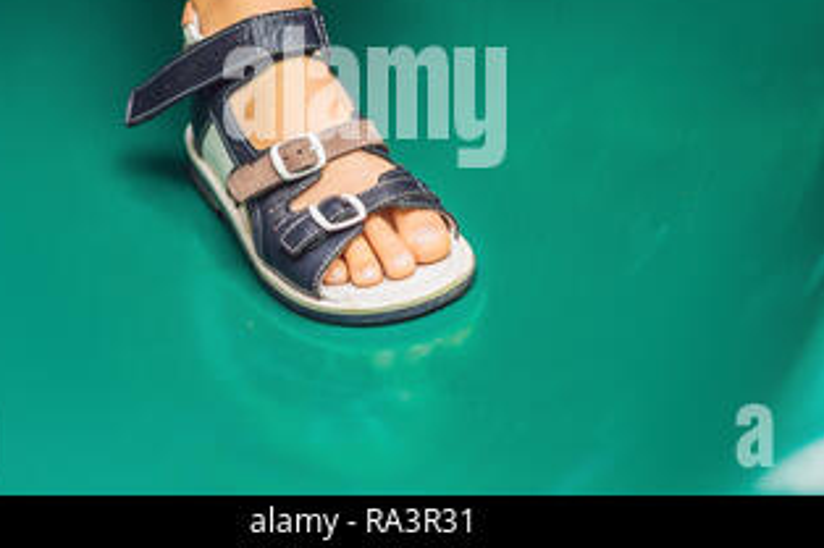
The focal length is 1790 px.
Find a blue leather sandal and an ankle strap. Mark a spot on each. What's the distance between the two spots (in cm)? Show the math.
Blue leather sandal: at (289, 174), depth ~ 63.1 cm
Ankle strap: at (224, 64), depth ~ 64.2 cm
Difference across the image ~ 4.6 cm
Depth difference = 64.2 - 63.1 = 1.1 cm
Distance = sqrt(difference across the image**2 + depth difference**2) = sqrt(4.6**2 + 1.1**2) = 4.7 cm
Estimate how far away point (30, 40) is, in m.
0.74
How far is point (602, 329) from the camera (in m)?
0.63
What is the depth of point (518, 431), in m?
0.59
